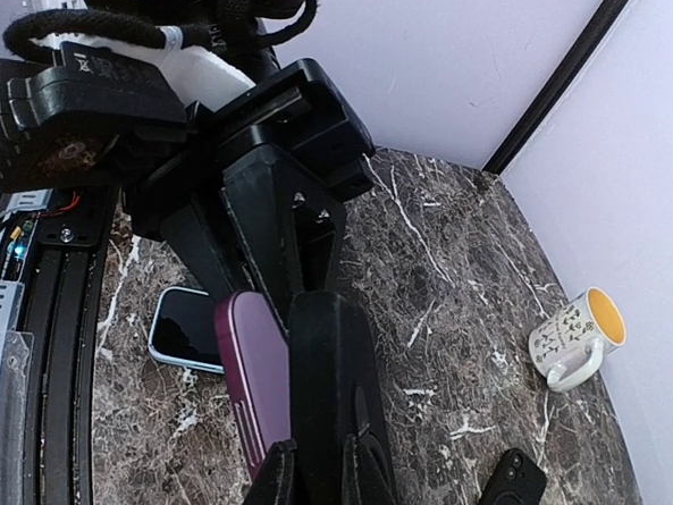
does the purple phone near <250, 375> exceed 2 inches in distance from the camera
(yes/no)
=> Yes
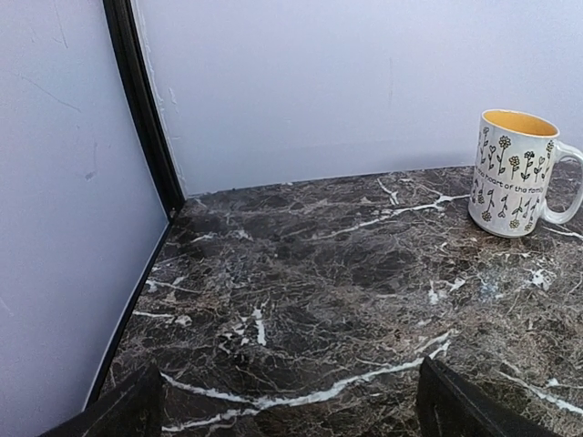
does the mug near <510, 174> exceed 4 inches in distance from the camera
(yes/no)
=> Yes
